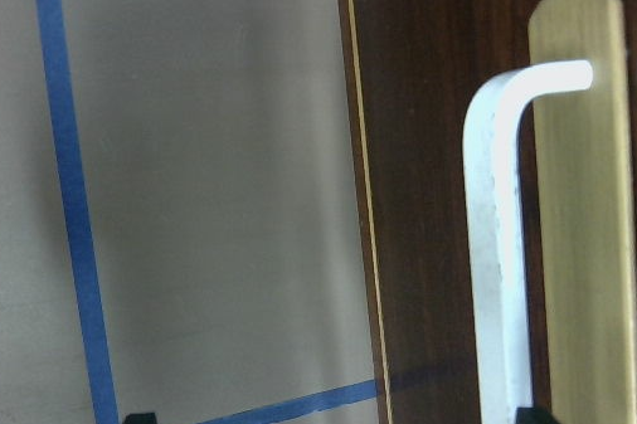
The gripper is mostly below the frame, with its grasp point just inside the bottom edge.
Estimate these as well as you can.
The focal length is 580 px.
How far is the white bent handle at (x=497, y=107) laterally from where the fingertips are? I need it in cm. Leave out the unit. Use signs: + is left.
-3.9
